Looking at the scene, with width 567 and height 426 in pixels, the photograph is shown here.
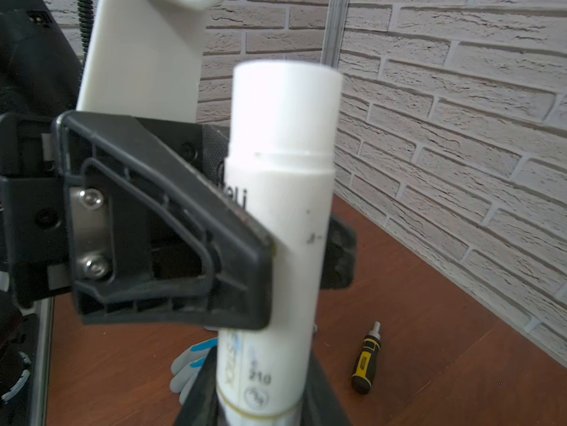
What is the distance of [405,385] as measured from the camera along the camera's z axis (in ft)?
1.386

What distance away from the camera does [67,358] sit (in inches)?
15.01

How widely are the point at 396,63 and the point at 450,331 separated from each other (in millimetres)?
518

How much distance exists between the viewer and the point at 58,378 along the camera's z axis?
1.183 ft

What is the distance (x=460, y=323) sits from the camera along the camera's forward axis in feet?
1.709

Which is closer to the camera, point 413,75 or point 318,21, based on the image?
point 413,75

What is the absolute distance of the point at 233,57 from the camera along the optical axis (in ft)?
1.974

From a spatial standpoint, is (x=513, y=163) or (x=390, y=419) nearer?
(x=390, y=419)

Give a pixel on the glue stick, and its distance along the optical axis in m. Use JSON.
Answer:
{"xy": [282, 204], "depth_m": 0.052}

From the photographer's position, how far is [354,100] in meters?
0.739

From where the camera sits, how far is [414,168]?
0.646 metres

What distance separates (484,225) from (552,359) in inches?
8.54

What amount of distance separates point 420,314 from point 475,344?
0.280 ft

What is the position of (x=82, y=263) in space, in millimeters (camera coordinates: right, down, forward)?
(-64, 15, 81)

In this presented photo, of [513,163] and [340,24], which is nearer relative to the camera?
[513,163]

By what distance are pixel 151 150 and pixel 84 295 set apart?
0.176ft

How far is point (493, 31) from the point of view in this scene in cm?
47.5

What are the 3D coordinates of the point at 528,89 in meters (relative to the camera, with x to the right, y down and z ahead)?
(0.382, -0.183, 0.461)
